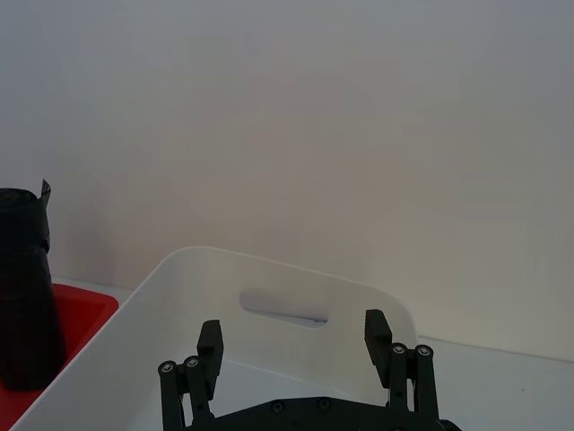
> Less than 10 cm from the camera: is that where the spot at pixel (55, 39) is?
no
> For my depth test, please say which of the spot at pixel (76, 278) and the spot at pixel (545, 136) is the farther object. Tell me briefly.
It would be the spot at pixel (76, 278).
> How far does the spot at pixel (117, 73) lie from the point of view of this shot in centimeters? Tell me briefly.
28.4 cm or so.
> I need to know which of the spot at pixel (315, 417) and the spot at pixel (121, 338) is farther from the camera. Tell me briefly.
The spot at pixel (121, 338), by depth.
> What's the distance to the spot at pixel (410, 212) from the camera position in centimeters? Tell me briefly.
Its depth is about 32.4 cm.
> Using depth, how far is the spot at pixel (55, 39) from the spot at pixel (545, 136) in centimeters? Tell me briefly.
roughly 39.7 cm
